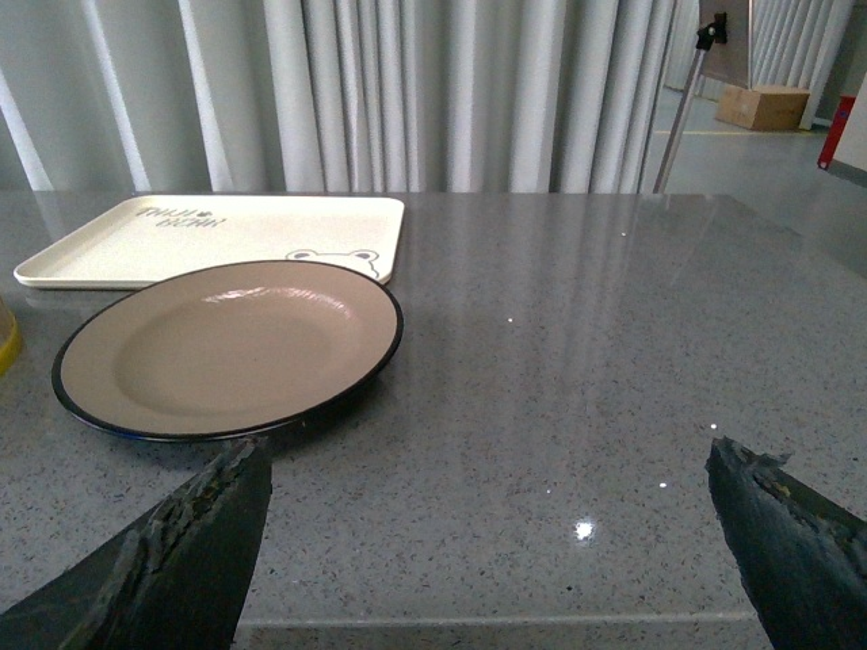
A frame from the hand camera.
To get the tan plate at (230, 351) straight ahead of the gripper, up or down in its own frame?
Down.

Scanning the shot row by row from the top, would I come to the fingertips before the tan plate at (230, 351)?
No.

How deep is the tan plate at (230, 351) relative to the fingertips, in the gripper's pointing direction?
26.0 centimeters.

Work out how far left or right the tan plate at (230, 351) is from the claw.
Left by 15.9 centimeters.

